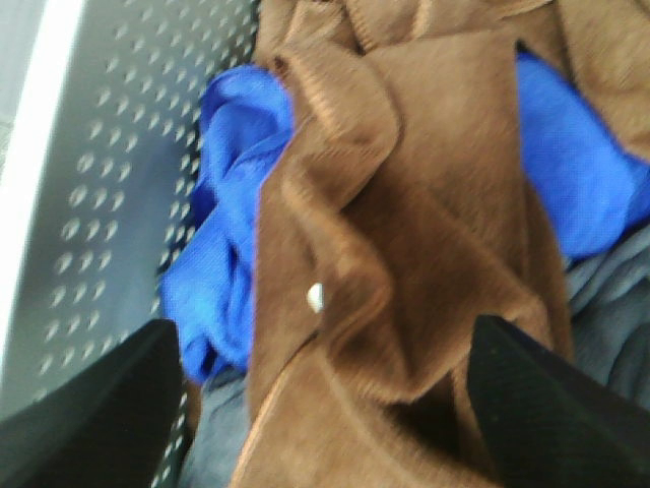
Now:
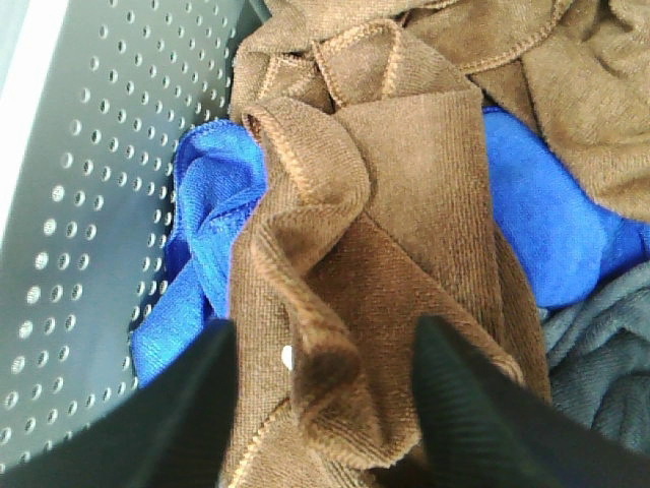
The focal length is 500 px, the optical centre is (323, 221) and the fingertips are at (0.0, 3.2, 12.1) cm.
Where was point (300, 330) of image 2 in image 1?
[333, 259]
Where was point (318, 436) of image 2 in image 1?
[345, 367]
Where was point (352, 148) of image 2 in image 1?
[381, 92]
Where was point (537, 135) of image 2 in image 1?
[569, 81]
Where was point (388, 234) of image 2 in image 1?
[416, 177]
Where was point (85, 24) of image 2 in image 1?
out of view
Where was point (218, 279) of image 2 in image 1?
[245, 224]
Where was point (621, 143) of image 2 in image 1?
out of view
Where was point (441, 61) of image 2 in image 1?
[474, 2]
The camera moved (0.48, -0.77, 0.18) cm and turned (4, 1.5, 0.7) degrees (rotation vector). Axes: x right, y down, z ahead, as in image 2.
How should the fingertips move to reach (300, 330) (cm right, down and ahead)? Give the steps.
In image 1: (333, 259)
Lens distortion: small
Without the rotation = (333, 259) rotated by (-4, -1.5, -0.7) degrees = (321, 294)
Shift in y = 294 - 330 = -36 px
Pixels from centre = 294 - 221 = 73 px
Depth = (focal length * move down - pixels from centre * move ahead) / shift = (500 * (-0.77) - 73 * 0.18) / (-36) = (-385 - 13.14) / (-36) = -398.14 / (-36) = 11.1 cm
Right of the camera = (x - centre x) * depth / focal length = (300 - 323) * 11.1 / 500 = -0.5 cm
Down from the camera = (y - centre y) * depth / focal length = (330 - 221) * 11.1 / 500 = 2.4 cm
From the fingertips = (right, down, depth) - fingertips = (-0.5, 2.4, 11.1) - (0.0, 3.2, 12.1) = (-0.5, -0.8, -1.0) cm
Would closing now pinch that exact spot? maybe
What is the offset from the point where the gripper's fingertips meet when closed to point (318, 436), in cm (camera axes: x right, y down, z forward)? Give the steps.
In image 1: (345, 367)
Lens distortion: small
Without the rotation = (345, 367) rotated by (-4, -1.5, -0.7) degrees = (334, 405)
Shift in y = 405 - 436 = -31 px
Pixels from centre = 405 - 221 = 184 px
Depth = (focal length * move down - pixels from centre * move ahead) / shift = (500 * (-0.77) - 184 * 0.18) / (-31) = (-385 - 33.12) / (-31) = -418.12 / (-31) = 13.5 cm
Right of the camera = (x - centre x) * depth / focal length = (318 - 323) * 13.5 / 500 = -0.1 cm
Down from the camera = (y - centre y) * depth / focal length = (436 - 221) * 13.5 / 500 = 5.8 cm
From the fingertips = (right, down, depth) - fingertips = (-0.1, 5.8, 13.5) - (0.0, 3.2, 12.1) = (-0.1, 2.6, 1.4) cm
Would closing now pinch that exact spot? no
